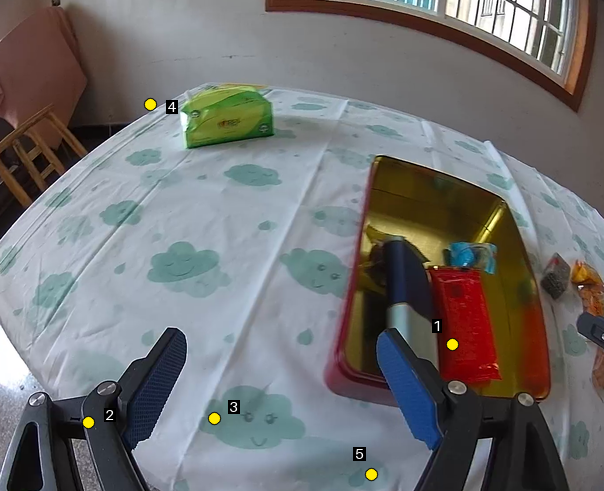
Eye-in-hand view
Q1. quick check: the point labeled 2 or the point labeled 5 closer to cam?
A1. The point labeled 2

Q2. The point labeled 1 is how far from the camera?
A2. 0.178 m

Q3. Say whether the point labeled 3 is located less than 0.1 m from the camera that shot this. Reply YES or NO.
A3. NO

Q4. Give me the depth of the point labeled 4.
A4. 1.391 m

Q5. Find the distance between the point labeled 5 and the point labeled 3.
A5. 0.111 m

